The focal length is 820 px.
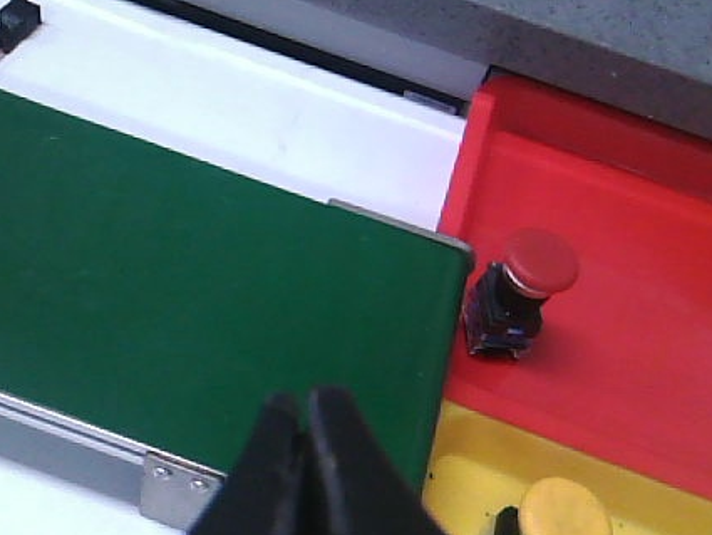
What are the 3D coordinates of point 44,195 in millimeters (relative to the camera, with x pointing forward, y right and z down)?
(379, -147, -34)

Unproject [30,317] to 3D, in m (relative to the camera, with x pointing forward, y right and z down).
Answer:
(0.344, -0.138, 0.021)

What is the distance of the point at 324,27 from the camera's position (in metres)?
0.547

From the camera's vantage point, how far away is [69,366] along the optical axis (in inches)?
13.23

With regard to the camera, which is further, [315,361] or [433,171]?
[433,171]

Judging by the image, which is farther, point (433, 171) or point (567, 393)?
point (433, 171)

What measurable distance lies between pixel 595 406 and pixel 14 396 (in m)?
0.301

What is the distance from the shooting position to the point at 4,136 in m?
0.392

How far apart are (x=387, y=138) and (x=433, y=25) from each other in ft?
0.253

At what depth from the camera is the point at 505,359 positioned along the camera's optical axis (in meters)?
0.468

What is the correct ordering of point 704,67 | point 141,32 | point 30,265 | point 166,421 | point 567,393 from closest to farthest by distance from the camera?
point 166,421
point 30,265
point 567,393
point 704,67
point 141,32

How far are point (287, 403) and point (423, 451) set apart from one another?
0.828ft

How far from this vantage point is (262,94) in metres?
0.543

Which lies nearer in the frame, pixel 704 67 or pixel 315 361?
pixel 315 361

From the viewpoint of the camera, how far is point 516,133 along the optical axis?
0.573 meters

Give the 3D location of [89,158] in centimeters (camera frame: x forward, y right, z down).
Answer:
(39.7, -13.1, -5.3)

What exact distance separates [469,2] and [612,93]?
107 mm

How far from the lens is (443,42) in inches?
20.74

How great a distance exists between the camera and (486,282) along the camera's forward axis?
1.461 feet

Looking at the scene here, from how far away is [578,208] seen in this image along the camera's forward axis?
1.813ft

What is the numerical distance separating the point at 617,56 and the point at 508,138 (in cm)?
9.3

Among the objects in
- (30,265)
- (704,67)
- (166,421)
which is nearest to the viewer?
(166,421)

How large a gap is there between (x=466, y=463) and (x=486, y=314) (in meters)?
0.077
